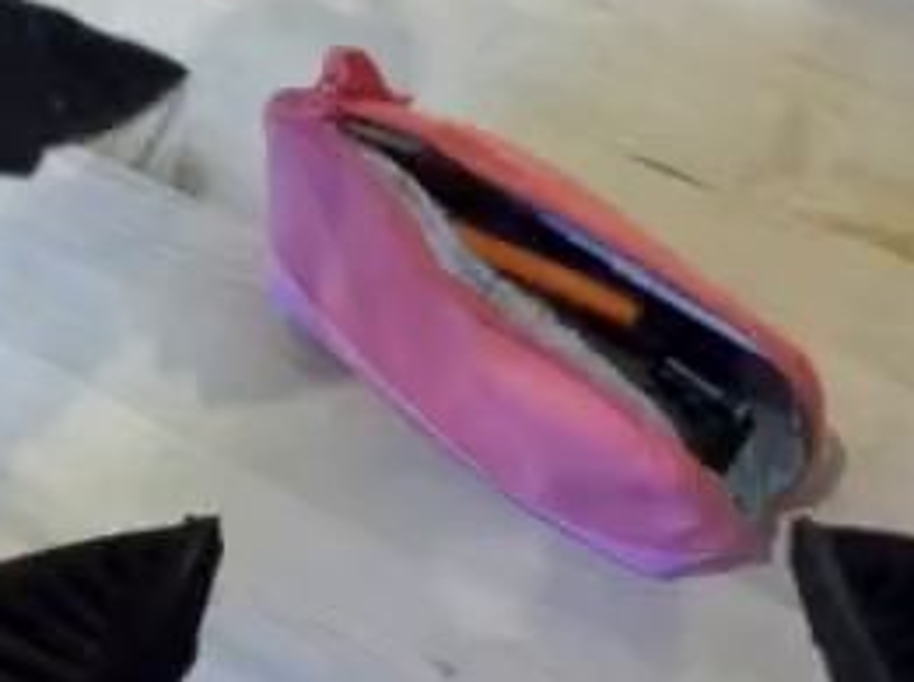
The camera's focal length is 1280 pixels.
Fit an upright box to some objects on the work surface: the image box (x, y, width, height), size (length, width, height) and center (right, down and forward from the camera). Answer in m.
- pink pencil case: [266, 49, 560, 525], [0.207, 0.082, 0.097], [0.021, 0.000, 0.441] m

